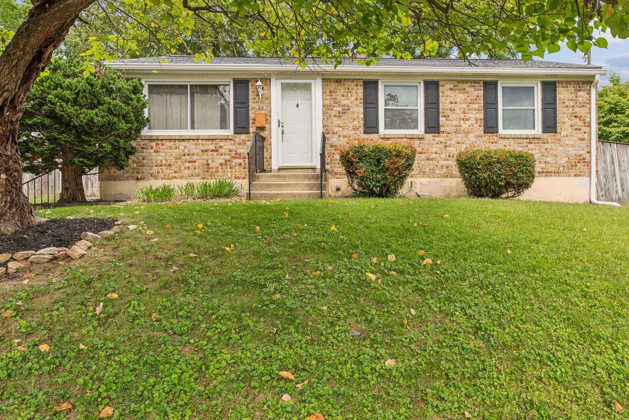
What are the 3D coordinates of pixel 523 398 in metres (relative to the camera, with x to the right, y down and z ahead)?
(1.45, 1.30, 2.75)

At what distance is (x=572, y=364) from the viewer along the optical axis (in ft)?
9.83

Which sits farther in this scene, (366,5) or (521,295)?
(366,5)

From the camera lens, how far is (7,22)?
1852 cm

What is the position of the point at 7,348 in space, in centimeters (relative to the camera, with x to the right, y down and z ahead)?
(-208, 95, 336)

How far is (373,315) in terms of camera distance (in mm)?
3681

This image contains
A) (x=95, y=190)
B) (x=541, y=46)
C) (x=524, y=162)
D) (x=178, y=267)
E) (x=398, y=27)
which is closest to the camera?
(x=541, y=46)

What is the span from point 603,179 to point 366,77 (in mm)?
7028

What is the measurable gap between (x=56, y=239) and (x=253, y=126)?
6.43m

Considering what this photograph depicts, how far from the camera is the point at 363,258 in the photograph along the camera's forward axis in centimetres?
477

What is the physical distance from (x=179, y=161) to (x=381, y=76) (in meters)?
5.35

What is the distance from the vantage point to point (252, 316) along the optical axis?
3704 millimetres

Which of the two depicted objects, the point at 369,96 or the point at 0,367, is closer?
the point at 0,367

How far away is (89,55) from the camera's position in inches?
311

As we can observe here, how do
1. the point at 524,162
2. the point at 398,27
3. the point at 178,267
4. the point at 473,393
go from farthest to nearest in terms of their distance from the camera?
the point at 524,162 > the point at 398,27 > the point at 178,267 > the point at 473,393

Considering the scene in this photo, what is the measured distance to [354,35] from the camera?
536 centimetres

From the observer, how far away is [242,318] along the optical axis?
3.67 metres

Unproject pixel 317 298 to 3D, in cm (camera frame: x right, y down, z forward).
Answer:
(6, 81, 395)

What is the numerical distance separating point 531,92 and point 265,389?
10158mm

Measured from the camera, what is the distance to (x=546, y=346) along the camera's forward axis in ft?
10.5

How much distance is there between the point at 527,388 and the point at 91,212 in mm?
6447

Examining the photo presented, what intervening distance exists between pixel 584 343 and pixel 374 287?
6.24 feet

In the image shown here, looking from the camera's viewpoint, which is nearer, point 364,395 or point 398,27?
point 364,395
